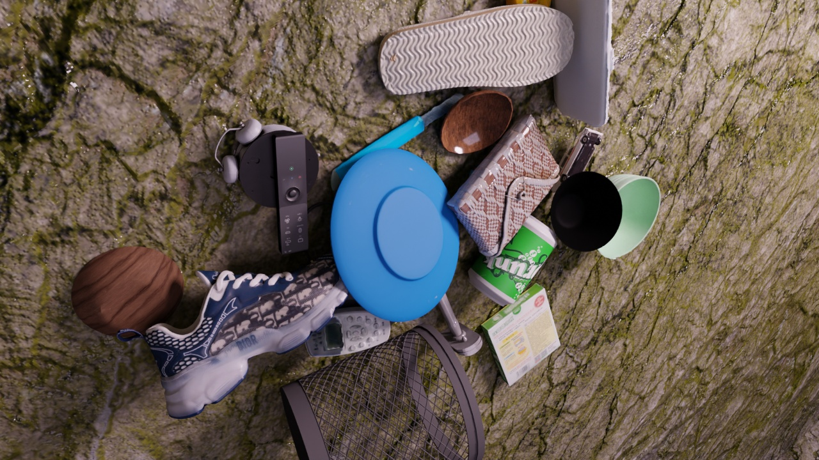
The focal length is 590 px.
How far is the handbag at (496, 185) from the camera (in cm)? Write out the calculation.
Opposite edges: (545, 141), (468, 232)
Actual size parallel to the image plane: about 17.3 cm
Size in the image = sqrt((545 - 468)^2 + (232 - 141)^2) = 119 px
Depth = focal length * actual size / size in the image = 590 * 17.3 / 119 = 85.8 cm
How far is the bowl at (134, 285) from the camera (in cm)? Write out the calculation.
Opposite edges: (70, 292), (183, 292)
Actual size parallel to the image plane: about 12.9 cm
Size in the image = 183 - 70 = 113 px
Depth = focal length * actual size / size in the image = 590 * 12.9 / 113 = 67.4 cm
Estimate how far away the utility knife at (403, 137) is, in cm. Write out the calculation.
Opposite edges: (330, 181), (461, 94)
Actual size parallel to the image plane: about 20.6 cm
Size in the image = sqrt((461 - 330)^2 + (181 - 94)^2) = 157 px
Depth = focal length * actual size / size in the image = 590 * 20.6 / 157 = 77.4 cm
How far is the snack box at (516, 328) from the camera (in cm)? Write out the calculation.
Opposite edges: (536, 283), (509, 385)
Actual size parallel to the image plane: about 19.4 cm
Size in the image = sqrt((536 - 509)^2 + (385 - 283)^2) = 106 px
Depth = focal length * actual size / size in the image = 590 * 19.4 / 106 = 108.0 cm
